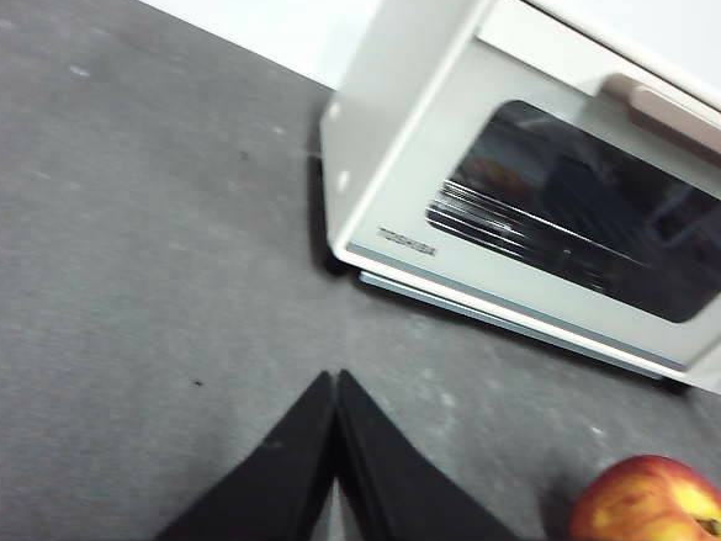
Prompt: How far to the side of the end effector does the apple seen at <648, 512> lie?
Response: Right 13.6 cm.

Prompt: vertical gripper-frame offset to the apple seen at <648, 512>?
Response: Down 12.2 cm.

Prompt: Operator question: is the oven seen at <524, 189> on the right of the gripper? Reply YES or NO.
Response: YES.

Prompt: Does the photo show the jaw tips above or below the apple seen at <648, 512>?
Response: Above.

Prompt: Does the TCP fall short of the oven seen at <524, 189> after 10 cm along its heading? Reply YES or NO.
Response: YES.

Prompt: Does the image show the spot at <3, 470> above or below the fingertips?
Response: Below.

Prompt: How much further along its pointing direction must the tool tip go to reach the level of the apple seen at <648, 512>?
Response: Around 8.5 cm.

